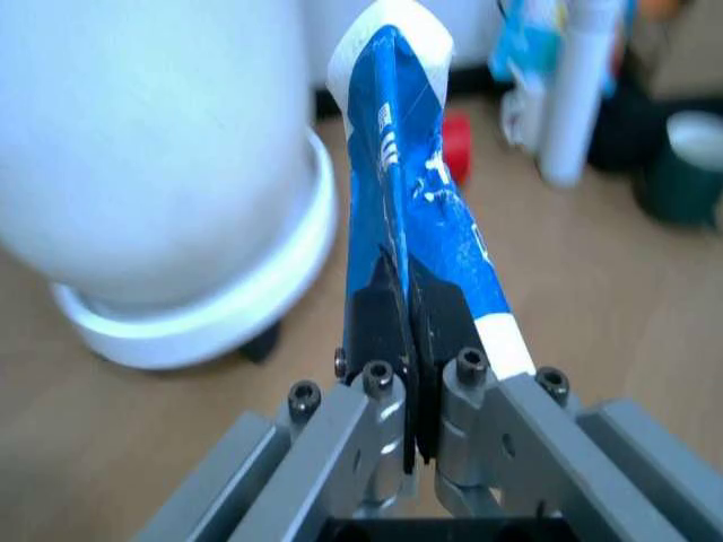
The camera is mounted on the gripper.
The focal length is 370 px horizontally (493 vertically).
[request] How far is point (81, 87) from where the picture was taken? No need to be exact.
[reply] 10 inches
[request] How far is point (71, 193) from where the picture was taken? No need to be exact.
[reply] 12 inches
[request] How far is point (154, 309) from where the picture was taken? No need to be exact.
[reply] 16 inches
